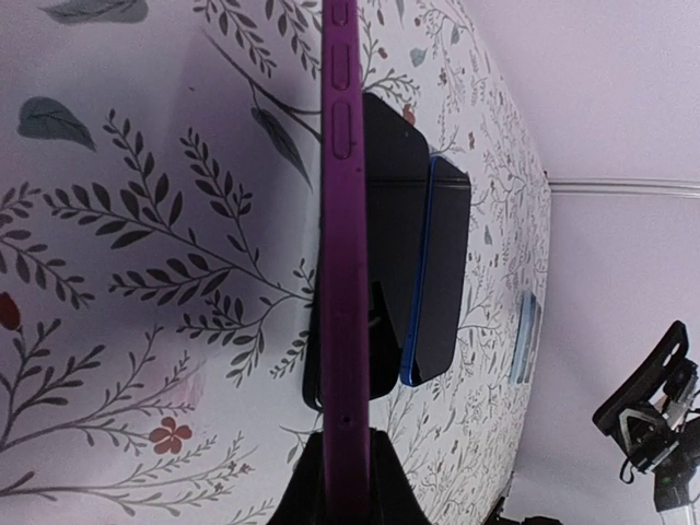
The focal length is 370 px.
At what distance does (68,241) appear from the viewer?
0.08m

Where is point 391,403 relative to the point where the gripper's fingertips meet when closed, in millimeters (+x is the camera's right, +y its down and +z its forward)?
(27, 36, 120)

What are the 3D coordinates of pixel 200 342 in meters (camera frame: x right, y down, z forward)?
(-0.047, 0.027, 0.111)

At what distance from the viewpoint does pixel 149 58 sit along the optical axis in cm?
8.8

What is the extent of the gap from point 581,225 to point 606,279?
0.469ft

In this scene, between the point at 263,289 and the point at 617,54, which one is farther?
the point at 617,54

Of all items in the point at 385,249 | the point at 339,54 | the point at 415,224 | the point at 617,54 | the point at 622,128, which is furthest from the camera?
the point at 622,128

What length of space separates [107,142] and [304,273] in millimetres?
89

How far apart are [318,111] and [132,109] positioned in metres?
0.08

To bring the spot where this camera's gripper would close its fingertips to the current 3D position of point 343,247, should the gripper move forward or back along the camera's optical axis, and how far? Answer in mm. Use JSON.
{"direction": "back", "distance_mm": 33}

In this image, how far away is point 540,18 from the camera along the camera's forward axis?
30.1 cm

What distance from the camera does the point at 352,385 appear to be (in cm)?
5.9

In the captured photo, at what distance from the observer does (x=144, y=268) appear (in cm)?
9.5

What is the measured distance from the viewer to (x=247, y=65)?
0.12m

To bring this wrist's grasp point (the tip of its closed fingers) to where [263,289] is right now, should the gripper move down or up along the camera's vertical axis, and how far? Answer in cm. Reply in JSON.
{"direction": "up", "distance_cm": 4.0}

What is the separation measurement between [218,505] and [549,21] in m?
0.47

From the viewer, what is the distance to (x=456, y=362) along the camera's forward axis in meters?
0.30

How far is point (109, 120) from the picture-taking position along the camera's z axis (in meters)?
0.08

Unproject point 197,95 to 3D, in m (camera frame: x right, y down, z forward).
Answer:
(-0.047, -0.051, 0.103)

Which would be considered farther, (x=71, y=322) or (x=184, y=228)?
(x=184, y=228)

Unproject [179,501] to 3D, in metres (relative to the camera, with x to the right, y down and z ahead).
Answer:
(-0.058, 0.085, 0.102)

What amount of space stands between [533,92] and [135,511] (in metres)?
0.58

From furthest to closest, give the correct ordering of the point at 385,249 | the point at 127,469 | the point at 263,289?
1. the point at 385,249
2. the point at 263,289
3. the point at 127,469

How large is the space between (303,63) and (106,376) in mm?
134

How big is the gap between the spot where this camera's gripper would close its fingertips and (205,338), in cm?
5.6

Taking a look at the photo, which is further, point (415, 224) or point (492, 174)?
point (492, 174)

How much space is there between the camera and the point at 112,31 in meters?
0.08
